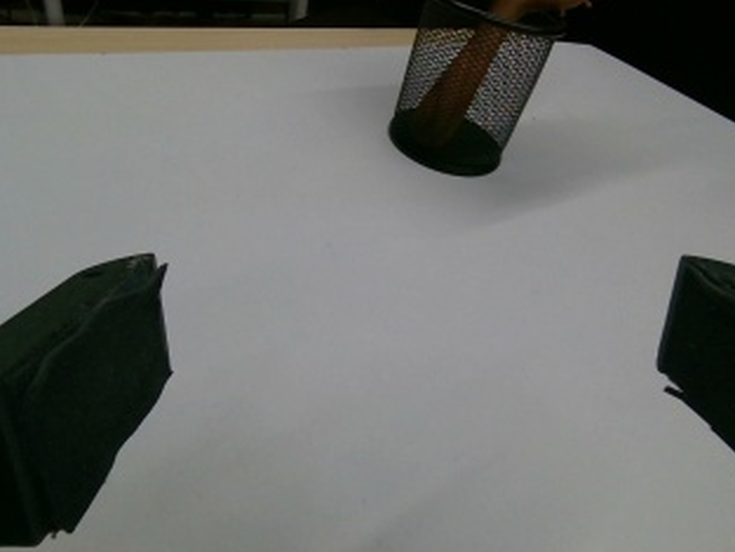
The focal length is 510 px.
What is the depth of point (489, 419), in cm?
20.4
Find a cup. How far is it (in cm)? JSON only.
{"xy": [477, 55], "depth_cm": 28.8}
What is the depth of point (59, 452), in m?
0.062
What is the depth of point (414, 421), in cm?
19.5
